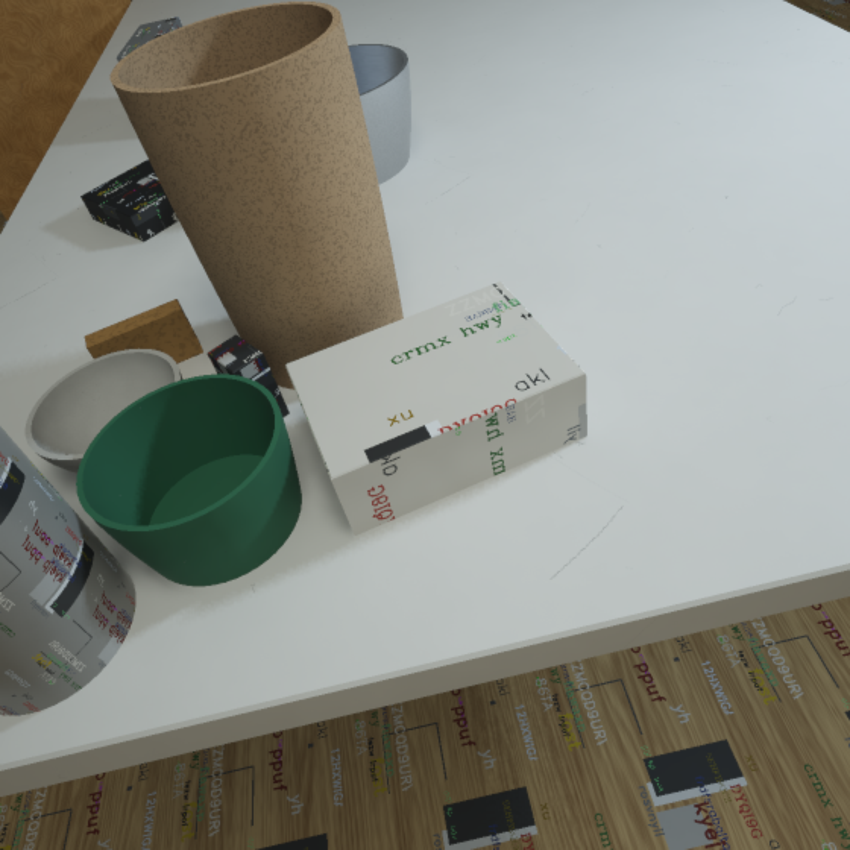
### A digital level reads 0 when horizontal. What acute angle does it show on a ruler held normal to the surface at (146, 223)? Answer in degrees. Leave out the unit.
0

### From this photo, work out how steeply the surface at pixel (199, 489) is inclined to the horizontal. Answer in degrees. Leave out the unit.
0

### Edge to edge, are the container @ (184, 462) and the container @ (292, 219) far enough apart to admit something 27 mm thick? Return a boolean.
True

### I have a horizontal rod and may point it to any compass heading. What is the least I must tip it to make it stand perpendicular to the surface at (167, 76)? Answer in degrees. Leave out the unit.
0

